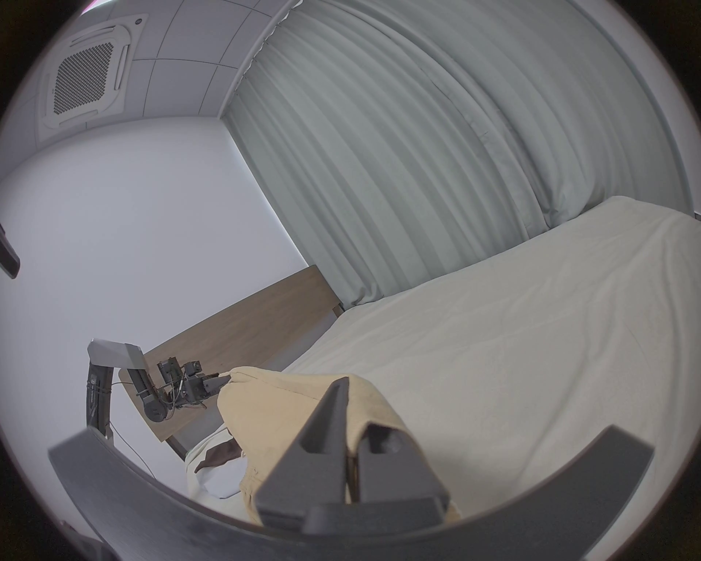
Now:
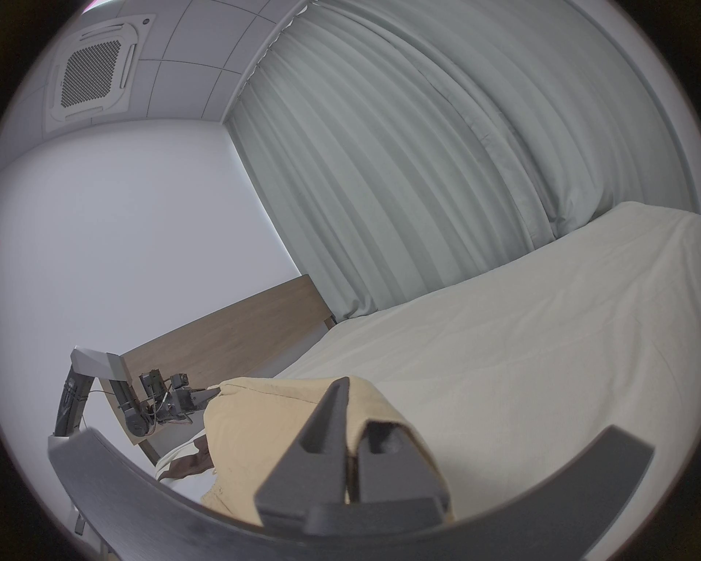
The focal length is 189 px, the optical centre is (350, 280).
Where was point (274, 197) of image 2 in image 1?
[278, 191]
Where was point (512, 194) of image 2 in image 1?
[508, 188]
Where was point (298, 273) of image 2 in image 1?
[305, 264]
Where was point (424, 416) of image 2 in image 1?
[438, 381]
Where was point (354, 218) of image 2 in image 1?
[359, 210]
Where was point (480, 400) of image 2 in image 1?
[482, 365]
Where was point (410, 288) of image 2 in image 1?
[413, 275]
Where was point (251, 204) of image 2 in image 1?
[255, 199]
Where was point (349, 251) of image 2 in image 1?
[355, 242]
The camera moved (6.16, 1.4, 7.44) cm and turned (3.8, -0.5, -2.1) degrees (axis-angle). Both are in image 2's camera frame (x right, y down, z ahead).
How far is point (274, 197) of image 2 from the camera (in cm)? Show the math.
Match in image 1: (278, 191)
Lens distortion: too large to triangulate
Estimated depth ≈ 140.1 cm
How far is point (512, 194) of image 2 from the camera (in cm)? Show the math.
Match in image 1: (508, 188)
Lens distortion: too large to triangulate
Estimated depth ≈ 63.8 cm
